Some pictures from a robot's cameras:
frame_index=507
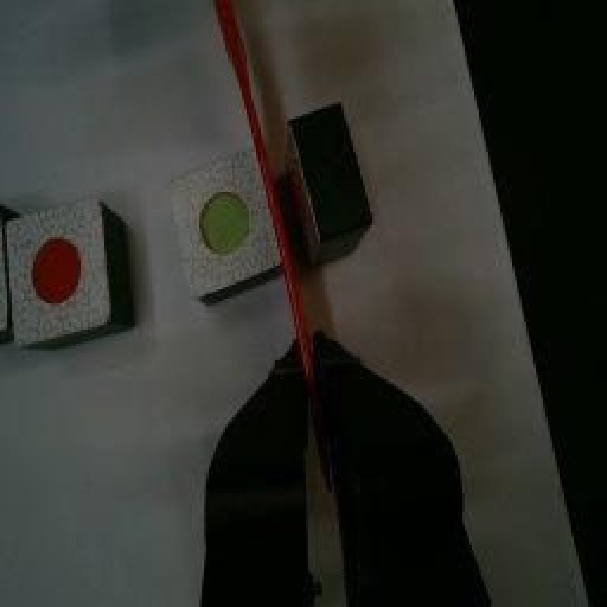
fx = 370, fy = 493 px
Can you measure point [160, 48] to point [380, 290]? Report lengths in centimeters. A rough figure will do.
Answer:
about 12 cm
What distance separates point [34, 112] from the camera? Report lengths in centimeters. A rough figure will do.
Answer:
about 15 cm
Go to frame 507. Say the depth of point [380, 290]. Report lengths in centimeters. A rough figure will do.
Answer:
about 15 cm
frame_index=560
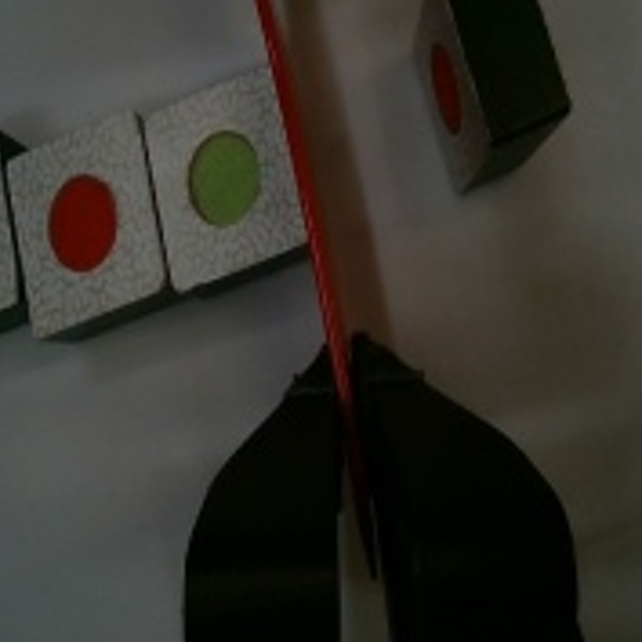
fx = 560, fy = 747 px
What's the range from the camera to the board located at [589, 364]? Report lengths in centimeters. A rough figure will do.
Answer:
about 15 cm
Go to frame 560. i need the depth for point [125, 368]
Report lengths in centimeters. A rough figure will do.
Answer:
about 15 cm
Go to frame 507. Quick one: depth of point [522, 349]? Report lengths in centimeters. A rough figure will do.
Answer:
about 15 cm
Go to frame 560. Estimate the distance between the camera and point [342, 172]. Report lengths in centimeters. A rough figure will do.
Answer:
about 15 cm
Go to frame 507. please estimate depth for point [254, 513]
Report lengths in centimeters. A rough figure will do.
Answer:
about 7 cm
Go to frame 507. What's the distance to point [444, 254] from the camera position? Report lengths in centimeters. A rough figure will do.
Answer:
about 16 cm
